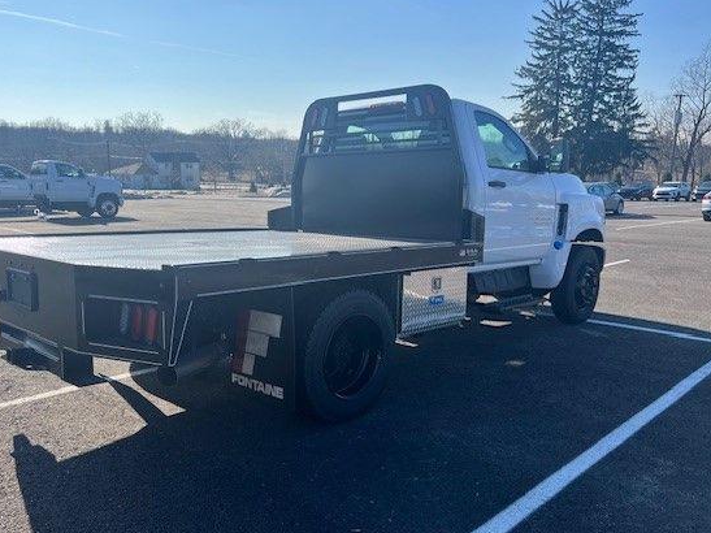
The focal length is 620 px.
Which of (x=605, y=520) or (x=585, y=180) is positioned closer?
(x=605, y=520)

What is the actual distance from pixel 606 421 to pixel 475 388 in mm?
1091

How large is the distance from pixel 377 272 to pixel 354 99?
2.72 metres

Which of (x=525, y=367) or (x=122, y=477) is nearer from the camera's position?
(x=122, y=477)

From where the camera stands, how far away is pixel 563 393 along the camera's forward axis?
5.15m

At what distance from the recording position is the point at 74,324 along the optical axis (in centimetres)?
330

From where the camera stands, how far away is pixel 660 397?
201 inches

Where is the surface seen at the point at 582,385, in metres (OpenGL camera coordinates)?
(1.97, -1.03, -5.36)

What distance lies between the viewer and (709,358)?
20.7 ft

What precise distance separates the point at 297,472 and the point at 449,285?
2.19 m

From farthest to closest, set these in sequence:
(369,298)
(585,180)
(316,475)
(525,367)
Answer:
(585,180)
(525,367)
(369,298)
(316,475)

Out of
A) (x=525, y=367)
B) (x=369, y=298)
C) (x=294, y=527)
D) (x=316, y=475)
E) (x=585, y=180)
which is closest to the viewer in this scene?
(x=294, y=527)

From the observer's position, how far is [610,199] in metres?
30.1

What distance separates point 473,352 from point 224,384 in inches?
101

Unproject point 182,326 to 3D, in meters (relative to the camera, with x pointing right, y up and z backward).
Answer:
(-0.90, -0.32, -3.21)

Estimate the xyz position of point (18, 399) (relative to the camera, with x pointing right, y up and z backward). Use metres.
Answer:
(-2.60, -1.03, -4.72)

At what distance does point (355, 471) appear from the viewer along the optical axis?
367cm

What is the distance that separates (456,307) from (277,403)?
1798 mm

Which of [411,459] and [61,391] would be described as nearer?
[411,459]

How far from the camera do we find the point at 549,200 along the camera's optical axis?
267 inches

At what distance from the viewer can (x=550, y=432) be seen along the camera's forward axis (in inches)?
170

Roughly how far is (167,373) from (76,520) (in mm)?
849

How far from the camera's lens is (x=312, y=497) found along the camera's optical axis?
336 cm
